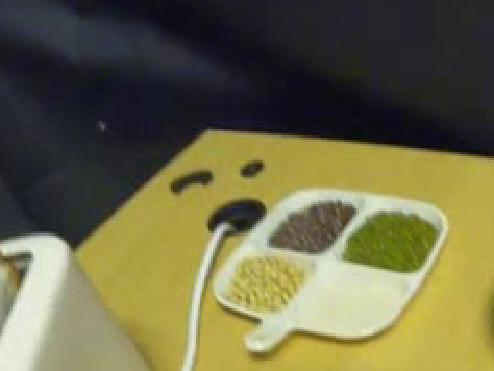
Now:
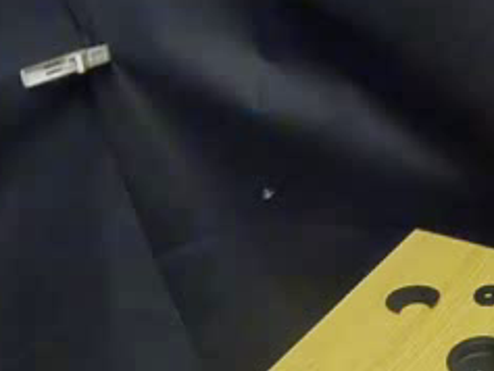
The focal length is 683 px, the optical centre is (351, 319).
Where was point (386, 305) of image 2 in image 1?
[171, 189]
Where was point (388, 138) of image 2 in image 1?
[183, 62]
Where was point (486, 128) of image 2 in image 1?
[240, 37]
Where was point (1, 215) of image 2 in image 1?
out of view
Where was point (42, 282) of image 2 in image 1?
out of view
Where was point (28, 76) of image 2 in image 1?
out of view
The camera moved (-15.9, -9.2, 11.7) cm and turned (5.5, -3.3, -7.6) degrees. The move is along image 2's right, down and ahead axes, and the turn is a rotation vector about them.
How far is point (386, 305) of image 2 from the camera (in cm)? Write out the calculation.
In image 1: (171, 189)
Lens distortion: too large to triangulate
Depth ≈ 57.4 cm
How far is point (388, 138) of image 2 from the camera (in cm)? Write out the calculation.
In image 1: (183, 62)
Lens distortion: too large to triangulate
Depth ≈ 65.9 cm
